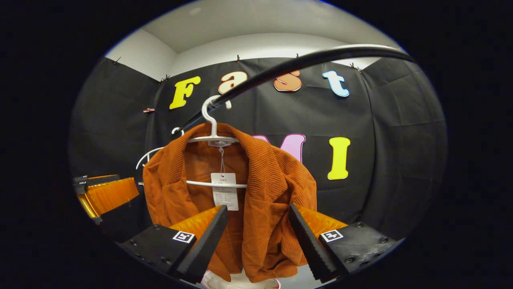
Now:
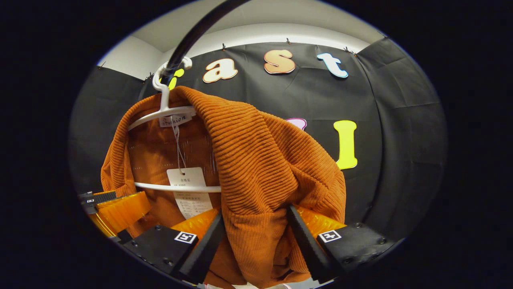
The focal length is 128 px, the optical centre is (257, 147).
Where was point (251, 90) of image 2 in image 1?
[260, 105]
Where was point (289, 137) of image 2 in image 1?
[286, 160]
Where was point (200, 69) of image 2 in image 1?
[216, 80]
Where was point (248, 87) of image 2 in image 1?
[258, 102]
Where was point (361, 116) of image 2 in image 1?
[356, 133]
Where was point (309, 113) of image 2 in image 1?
[309, 130]
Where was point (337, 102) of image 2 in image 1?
[335, 120]
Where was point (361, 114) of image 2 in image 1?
[356, 132]
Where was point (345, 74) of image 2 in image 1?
[346, 92]
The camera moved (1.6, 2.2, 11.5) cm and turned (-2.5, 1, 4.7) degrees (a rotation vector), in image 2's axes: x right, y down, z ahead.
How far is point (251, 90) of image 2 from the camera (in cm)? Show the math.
Match in image 1: (260, 105)
Lens distortion: too large to triangulate
Depth by eye ≈ 62.7 cm
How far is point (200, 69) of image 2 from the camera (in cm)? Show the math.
Match in image 1: (216, 80)
Lens distortion: too large to triangulate
Depth by eye ≈ 66.7 cm
